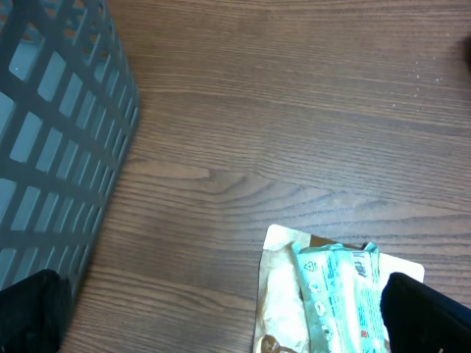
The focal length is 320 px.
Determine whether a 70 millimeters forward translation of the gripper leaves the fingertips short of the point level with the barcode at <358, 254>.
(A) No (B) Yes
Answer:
B
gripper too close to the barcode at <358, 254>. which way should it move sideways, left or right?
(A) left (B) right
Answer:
A
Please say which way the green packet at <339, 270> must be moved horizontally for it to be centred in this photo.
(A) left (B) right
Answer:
A
